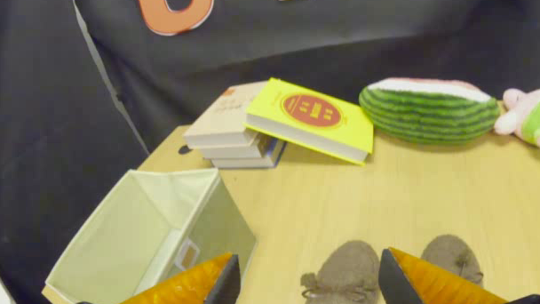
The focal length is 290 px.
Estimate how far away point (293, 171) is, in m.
0.622
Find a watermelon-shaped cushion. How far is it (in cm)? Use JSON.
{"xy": [429, 109], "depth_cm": 52.1}
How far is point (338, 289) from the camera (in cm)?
28.3
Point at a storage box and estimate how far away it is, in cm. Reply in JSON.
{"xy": [152, 234], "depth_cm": 45.1}
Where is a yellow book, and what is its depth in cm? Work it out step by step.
Position in the image: (311, 116)
Edge pixels: (252, 100), (372, 139)
Size in the image = sqrt((372 - 252)**2 + (139 - 100)**2) = 126 px
Physical size ~ 27.2 cm
Depth = focal length * physical size / size in the image = 290 * 27.2 / 126 = 62.6 cm
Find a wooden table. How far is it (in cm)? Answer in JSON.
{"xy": [527, 216], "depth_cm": 35.8}
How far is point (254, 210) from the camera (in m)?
0.535
